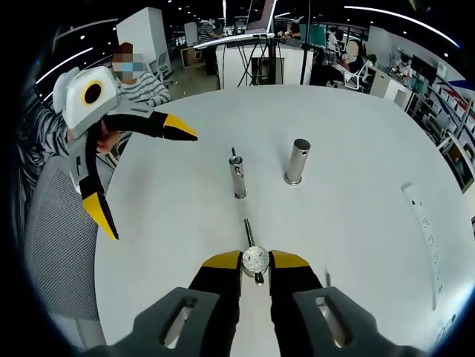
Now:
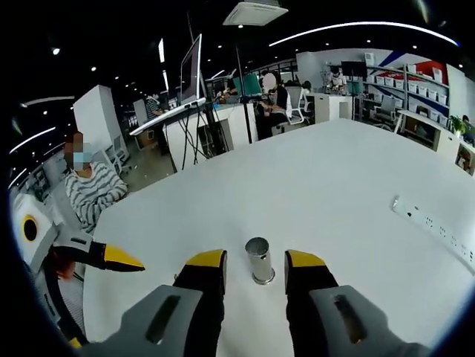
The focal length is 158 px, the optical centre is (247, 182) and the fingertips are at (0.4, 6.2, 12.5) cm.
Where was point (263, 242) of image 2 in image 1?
[306, 143]
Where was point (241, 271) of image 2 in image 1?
[275, 166]
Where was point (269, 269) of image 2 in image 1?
[298, 174]
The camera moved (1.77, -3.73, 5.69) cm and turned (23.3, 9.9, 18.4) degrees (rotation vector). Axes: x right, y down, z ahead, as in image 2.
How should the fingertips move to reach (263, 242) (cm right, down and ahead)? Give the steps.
Match in image 1: (306, 143)
Lens distortion: too large to triangulate
Estimated depth ≈ 12.3 cm
Right of the camera ≈ 1.3 cm
Down from the camera ≈ 5.0 cm
Offset = (right, down, depth) - fingertips = (1.3, 5.0, 12.3) - (0.4, 6.2, 12.5) = (0.9, -1.2, -0.2) cm
Between the fingers? maybe
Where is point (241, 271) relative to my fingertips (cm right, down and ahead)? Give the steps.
Match in image 1: (275, 166)
Lens distortion: too large to triangulate
Estimated depth ≈ 16.4 cm
Right of the camera ≈ -0.7 cm
Down from the camera ≈ 10.4 cm
Offset = (right, down, depth) - fingertips = (-0.7, 10.4, 16.4) - (0.4, 6.2, 12.5) = (-1.1, 4.2, 3.9) cm
Between the fingers? no
